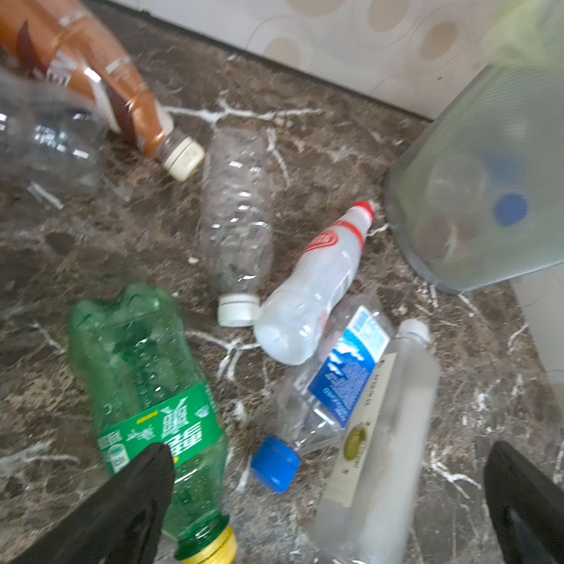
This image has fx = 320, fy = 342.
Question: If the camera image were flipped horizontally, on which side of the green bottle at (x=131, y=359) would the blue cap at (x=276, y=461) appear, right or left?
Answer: Left.

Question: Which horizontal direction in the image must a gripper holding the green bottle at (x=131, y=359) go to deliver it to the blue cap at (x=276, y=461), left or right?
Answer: Right.

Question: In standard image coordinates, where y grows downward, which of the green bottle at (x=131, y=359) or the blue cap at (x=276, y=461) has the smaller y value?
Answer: The green bottle.

